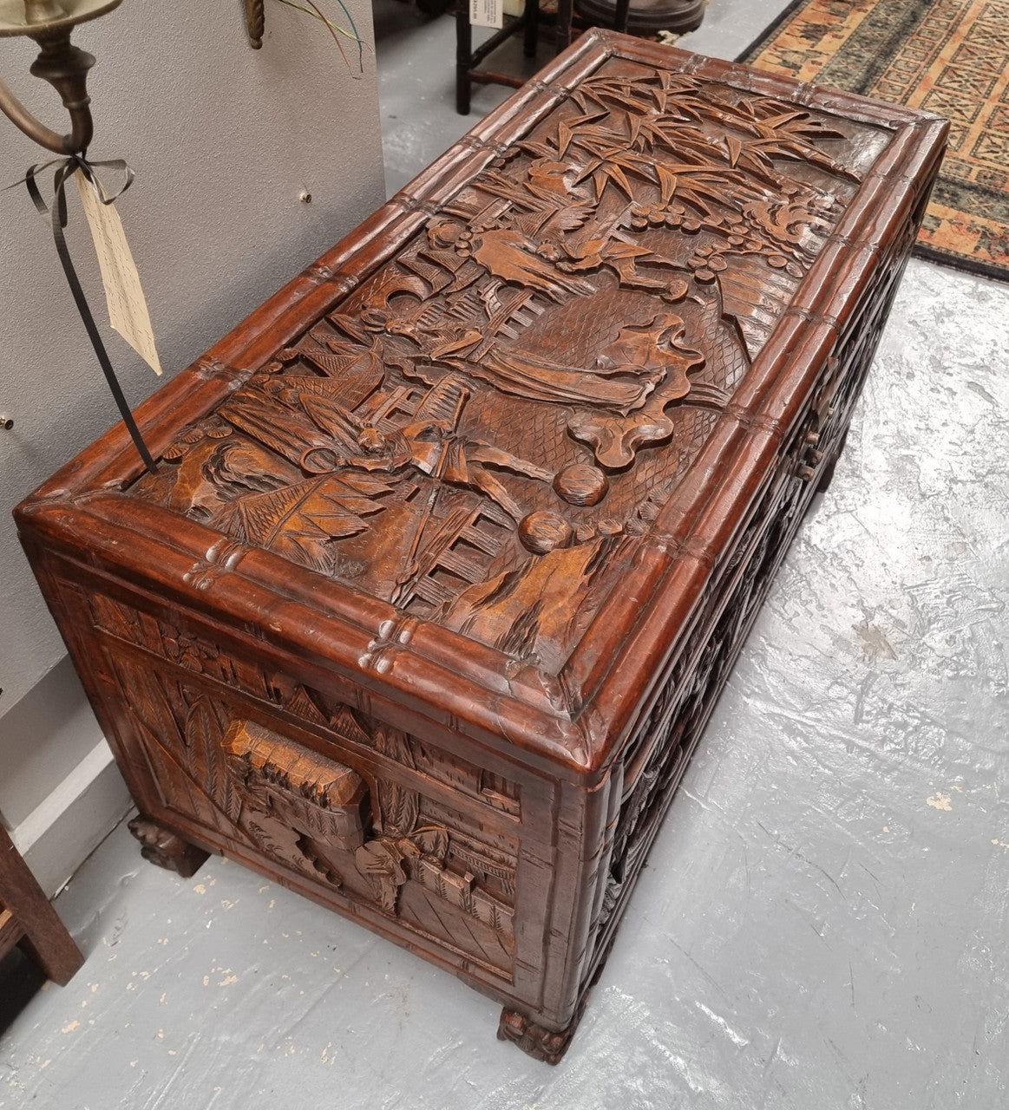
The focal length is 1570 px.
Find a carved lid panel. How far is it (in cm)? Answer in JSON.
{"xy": [529, 357], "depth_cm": 121.7}
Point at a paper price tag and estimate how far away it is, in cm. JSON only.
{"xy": [119, 274], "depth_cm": 99.4}
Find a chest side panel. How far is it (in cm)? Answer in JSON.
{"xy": [320, 788], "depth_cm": 109.0}
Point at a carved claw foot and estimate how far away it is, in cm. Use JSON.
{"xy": [167, 847], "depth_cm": 131.4}
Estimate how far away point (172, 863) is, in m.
1.331
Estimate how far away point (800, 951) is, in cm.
132.1
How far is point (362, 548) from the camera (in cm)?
106.6
